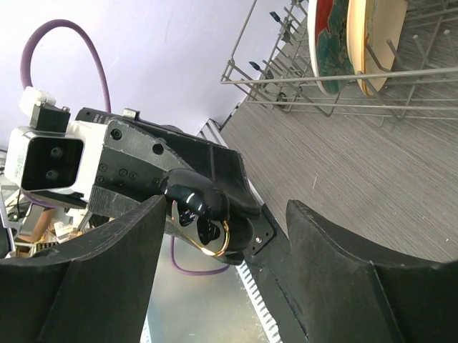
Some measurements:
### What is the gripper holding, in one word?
Nothing

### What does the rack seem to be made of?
The rack seems to be made of metal wire.

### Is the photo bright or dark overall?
The scene is fairly bright and evenly lit.

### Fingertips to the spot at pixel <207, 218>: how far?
Looks like 1.1 centimetres.

